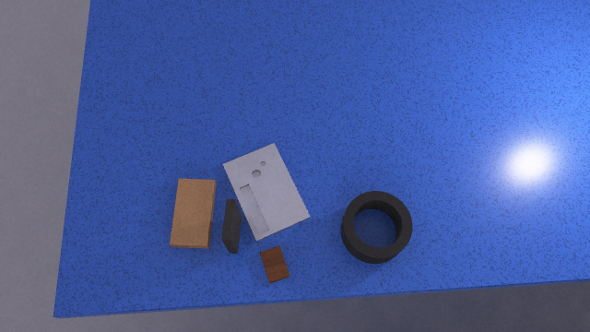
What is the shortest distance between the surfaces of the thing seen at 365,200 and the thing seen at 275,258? 10 cm.
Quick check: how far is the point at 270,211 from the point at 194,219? 13 cm.
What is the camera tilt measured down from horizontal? 68 deg.
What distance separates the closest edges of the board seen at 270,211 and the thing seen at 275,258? 2 cm.
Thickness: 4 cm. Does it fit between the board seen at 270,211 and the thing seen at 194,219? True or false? False.
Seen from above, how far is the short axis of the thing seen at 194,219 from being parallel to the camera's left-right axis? 2 deg.
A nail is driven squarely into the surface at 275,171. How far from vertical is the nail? 0 deg.
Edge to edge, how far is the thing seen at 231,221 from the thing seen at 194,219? 3 cm.
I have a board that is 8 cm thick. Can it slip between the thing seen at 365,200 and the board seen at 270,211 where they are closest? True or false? False.
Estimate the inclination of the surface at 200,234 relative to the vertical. 90 deg.
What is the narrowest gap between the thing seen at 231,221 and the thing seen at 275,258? 4 cm.
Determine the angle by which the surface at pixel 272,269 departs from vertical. 90 deg.
